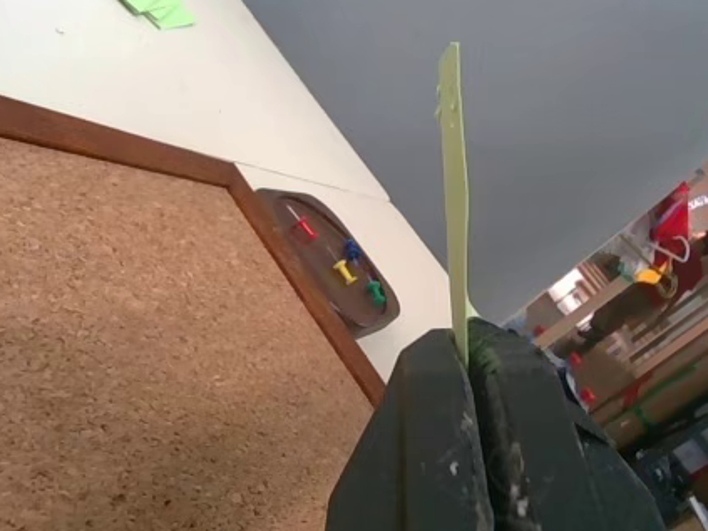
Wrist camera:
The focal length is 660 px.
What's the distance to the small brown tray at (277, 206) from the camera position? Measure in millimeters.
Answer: approx. 344 mm
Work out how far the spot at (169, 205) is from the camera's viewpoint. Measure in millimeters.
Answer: approx. 255 mm
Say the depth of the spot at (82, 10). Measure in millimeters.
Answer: approx. 361 mm
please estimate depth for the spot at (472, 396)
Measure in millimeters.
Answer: approx. 72 mm
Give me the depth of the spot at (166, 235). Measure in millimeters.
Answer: approx. 238 mm
